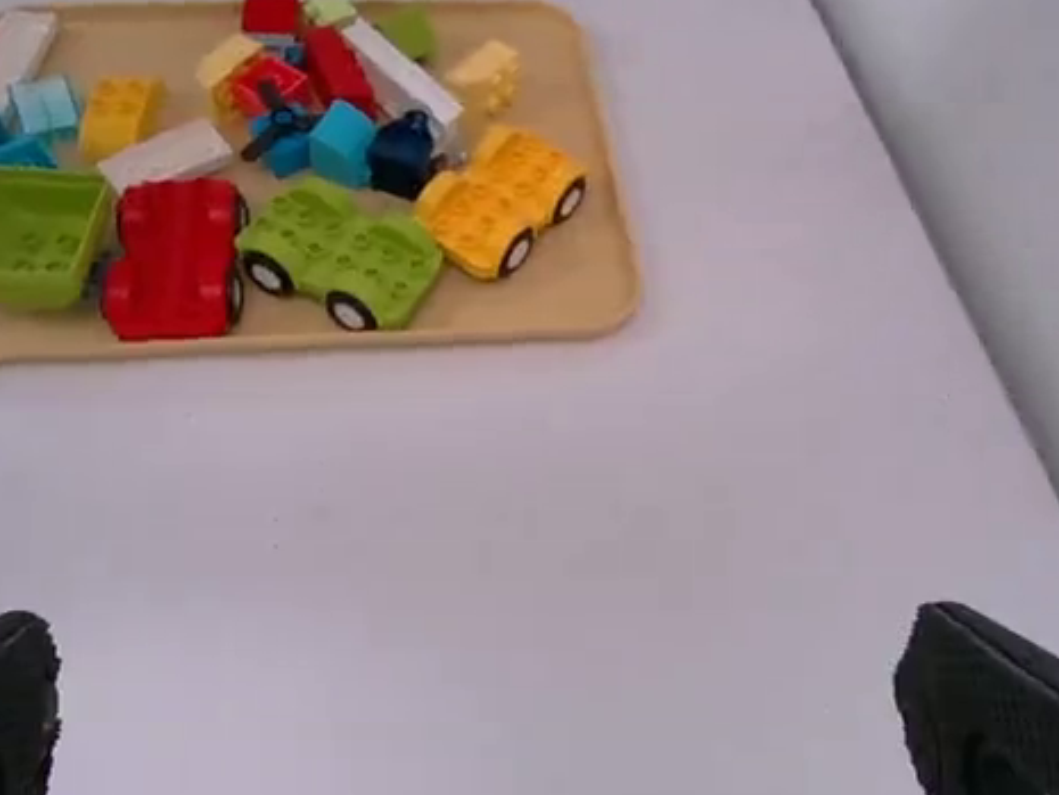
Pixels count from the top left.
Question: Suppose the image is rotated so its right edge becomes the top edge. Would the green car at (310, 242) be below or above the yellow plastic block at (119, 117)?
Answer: above

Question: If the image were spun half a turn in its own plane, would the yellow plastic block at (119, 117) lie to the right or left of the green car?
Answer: right

